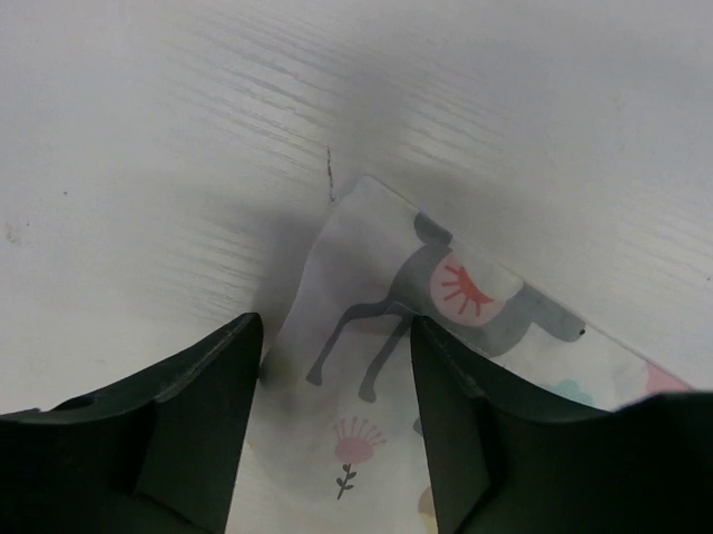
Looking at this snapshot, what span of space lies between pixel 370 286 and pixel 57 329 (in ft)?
0.367

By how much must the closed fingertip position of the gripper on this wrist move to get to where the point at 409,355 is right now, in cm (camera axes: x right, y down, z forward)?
(2.5, 1.1, 0.2)

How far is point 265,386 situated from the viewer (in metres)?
0.156

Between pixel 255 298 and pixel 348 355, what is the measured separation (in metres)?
0.037

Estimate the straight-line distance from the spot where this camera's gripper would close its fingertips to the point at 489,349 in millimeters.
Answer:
54

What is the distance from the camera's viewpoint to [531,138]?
0.419 ft

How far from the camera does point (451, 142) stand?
0.129 metres

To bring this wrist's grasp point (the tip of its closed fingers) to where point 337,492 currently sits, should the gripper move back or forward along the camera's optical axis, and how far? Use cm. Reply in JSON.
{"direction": "forward", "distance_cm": 2.2}

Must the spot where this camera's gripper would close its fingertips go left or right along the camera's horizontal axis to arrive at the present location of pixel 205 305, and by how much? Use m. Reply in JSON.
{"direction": "left", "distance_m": 0.044}

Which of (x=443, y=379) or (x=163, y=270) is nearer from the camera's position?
(x=443, y=379)

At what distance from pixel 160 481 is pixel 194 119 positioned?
0.328 ft

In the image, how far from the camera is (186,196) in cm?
13.6

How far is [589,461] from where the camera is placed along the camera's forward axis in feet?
0.146

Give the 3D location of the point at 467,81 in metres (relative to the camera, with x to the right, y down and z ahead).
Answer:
(0.033, -0.055, 0.124)

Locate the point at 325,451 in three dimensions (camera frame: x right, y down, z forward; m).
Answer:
(-0.010, 0.068, 0.166)

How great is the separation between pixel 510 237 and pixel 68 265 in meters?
0.146

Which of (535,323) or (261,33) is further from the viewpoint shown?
(535,323)

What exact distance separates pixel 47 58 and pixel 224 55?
52mm

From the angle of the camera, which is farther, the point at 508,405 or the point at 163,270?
the point at 163,270

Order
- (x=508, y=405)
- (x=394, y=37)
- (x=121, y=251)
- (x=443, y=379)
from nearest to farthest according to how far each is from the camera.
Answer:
(x=508, y=405)
(x=443, y=379)
(x=394, y=37)
(x=121, y=251)

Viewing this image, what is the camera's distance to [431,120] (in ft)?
0.418

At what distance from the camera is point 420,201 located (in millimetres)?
135

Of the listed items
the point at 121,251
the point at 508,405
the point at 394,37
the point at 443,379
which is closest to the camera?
the point at 508,405

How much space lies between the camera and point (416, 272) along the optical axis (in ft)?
0.464

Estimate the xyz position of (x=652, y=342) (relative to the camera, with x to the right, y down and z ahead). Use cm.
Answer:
(10.3, 2.3, 14.7)

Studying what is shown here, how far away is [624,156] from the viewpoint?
0.422 ft

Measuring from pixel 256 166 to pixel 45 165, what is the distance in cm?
6.7
